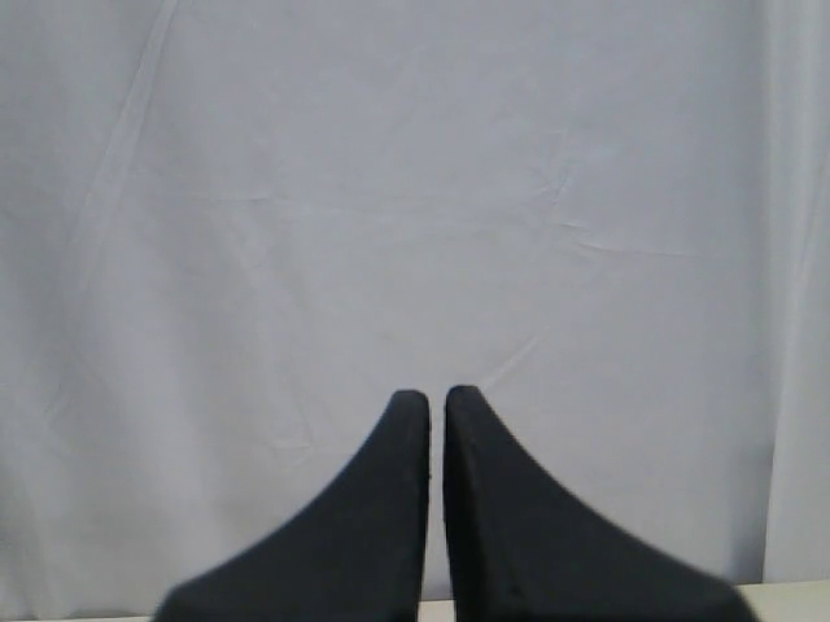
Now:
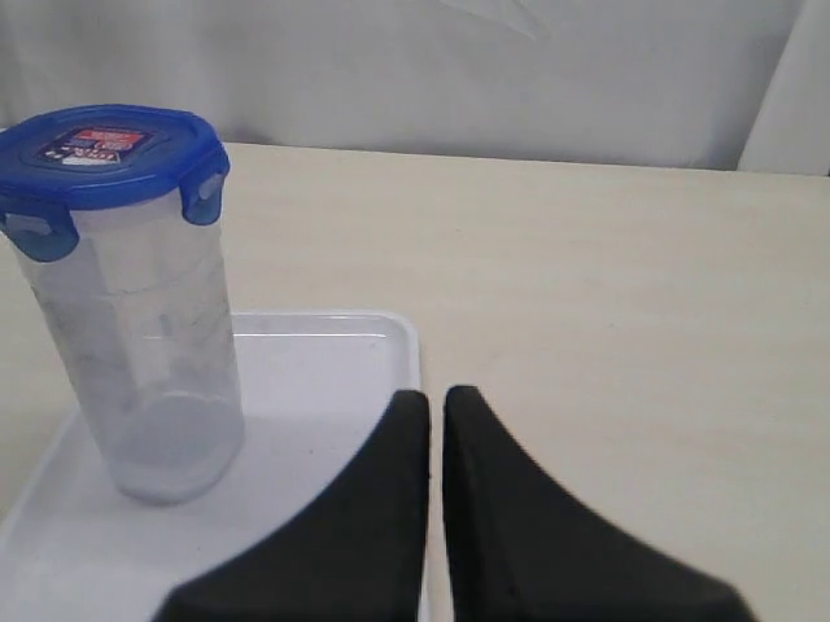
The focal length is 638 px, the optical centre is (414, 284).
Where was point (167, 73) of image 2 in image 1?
[187, 552]
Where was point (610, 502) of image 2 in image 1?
out of view
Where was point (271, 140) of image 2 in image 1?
hidden
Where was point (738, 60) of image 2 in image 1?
[731, 477]
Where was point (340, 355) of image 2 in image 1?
out of view
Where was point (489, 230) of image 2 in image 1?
out of view
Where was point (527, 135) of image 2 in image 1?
hidden
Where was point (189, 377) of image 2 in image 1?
out of view
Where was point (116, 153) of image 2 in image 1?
out of view
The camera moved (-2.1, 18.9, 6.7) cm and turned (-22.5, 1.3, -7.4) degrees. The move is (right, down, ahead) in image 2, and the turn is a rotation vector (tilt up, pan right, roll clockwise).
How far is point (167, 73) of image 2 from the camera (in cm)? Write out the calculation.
Same point in image 1: (187, 552)
Lens distortion: small
With the camera's turn undone = (187, 552) rotated by (22.5, -1.3, 7.4) degrees = (172, 259)
Parallax in y = 259 - 73 = 186 px
Pixels from centre = 259 - 284 = -25 px
Depth = (focal length * move down - pixels from centre * move ahead) / parallax = (638 * 18.9 - (-25) * 6.7) / 186 = (12058.2 - (-167.5)) / 186 = 12225.7 / 186 = 65.7 cm
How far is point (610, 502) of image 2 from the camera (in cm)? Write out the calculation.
Same point in image 1: out of view, so can't triangulate
Depth by eye ~ 32.6 cm
